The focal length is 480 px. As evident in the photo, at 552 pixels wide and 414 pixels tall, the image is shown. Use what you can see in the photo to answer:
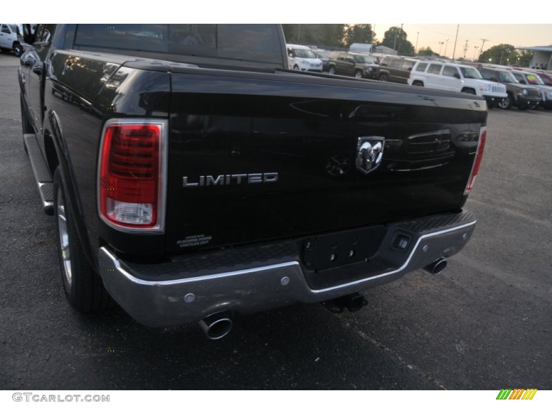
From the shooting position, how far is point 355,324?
125 inches

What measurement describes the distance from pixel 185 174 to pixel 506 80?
23.5 m

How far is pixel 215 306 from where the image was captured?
2.12 metres

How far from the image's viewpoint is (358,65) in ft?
90.5

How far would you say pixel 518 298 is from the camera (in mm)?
3697

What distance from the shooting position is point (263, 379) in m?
2.58

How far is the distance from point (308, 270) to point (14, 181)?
4190mm

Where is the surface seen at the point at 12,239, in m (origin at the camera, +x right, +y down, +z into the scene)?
(-2.15, 0.26, 3.93)

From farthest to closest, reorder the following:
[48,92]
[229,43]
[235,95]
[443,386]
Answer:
1. [229,43]
2. [48,92]
3. [443,386]
4. [235,95]

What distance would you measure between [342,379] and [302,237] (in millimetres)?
820

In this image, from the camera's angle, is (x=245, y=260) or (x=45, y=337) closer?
(x=245, y=260)

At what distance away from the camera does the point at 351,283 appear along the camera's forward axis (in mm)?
2547

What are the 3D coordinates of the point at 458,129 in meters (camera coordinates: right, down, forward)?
(1.08, -0.46, 2.87)

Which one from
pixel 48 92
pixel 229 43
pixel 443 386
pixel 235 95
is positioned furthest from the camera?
pixel 229 43

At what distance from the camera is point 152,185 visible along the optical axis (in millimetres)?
1957

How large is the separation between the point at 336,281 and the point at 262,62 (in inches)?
104

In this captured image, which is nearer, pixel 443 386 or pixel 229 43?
pixel 443 386

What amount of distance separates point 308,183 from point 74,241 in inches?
51.8

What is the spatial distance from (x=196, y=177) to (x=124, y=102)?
411 mm

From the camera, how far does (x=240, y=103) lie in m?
2.04

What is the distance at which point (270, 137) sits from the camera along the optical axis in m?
2.14

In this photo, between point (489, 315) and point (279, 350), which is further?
point (489, 315)

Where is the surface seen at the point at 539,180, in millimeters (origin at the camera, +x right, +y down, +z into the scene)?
(4221, -419, 7738)
